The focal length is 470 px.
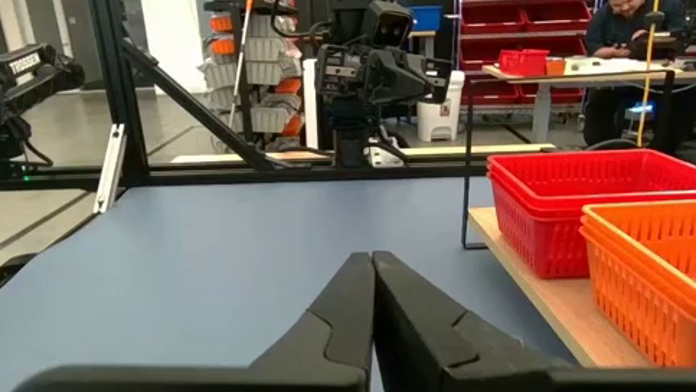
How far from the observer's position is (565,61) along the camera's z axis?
2476mm

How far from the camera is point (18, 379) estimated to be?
0.335m

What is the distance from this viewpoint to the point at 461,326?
0.229 ft

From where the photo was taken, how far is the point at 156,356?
1.176 ft

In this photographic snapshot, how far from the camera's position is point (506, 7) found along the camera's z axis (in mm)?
3700

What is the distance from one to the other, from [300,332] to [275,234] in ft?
1.656

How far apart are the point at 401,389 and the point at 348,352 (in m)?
0.024

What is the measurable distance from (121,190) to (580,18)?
3905 millimetres

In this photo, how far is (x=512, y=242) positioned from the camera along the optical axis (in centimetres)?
42.2

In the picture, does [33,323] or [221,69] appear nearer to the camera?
[33,323]

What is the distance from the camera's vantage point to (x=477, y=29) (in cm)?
371.4

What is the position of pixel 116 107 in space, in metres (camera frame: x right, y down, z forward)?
(-0.354, -0.135, 0.686)

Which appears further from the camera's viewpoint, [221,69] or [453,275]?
[221,69]

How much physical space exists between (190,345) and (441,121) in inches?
144.21

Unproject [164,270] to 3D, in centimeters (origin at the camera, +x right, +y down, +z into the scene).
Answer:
(-19.6, 7.9, 48.8)

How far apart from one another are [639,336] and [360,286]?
27.1cm

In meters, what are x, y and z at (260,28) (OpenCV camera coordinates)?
(-0.484, -0.920, 2.513)

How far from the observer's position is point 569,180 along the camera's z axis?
441 millimetres

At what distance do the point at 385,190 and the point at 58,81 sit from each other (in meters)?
0.637

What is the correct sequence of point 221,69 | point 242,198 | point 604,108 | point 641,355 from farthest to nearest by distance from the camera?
point 604,108
point 221,69
point 242,198
point 641,355

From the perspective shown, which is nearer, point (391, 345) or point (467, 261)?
point (391, 345)

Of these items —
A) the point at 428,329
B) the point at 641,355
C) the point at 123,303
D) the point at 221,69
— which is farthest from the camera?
the point at 221,69

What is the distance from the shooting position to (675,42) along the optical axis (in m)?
2.502
